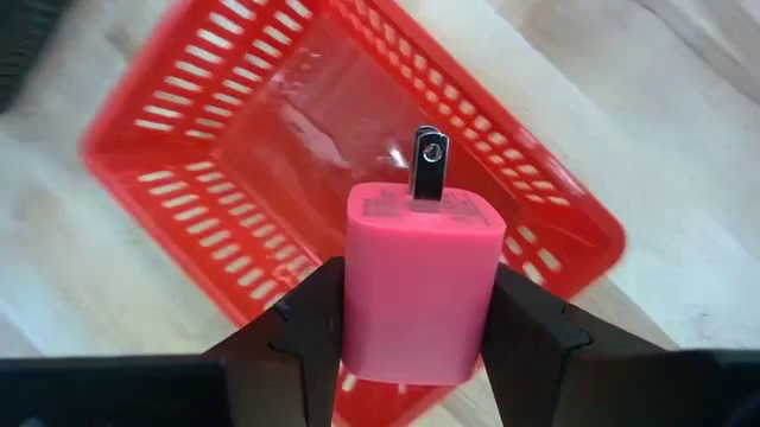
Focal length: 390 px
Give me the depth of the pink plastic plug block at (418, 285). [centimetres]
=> Around 8.6 centimetres
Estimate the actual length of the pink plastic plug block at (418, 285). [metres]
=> Around 0.063 metres
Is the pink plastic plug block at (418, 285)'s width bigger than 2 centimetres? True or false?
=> True
